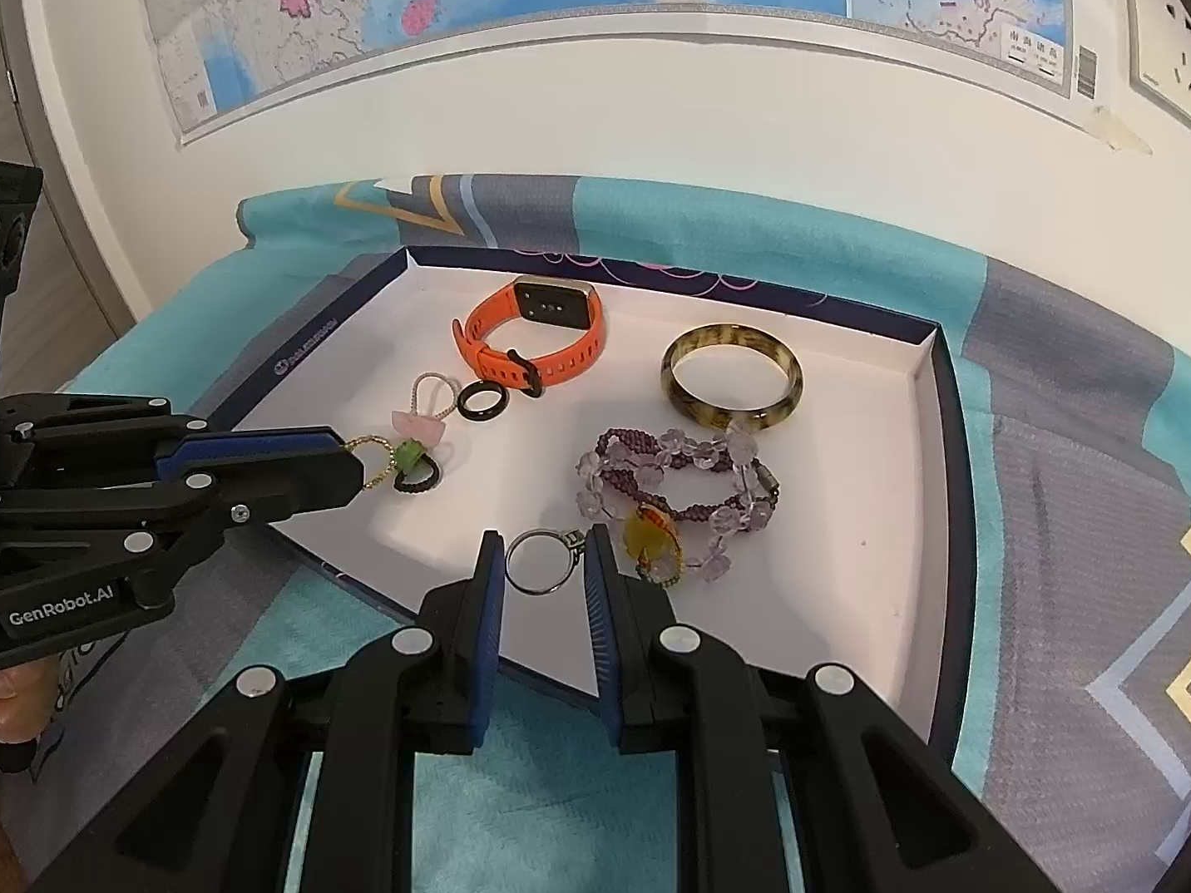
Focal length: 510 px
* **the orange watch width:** 2.6 in
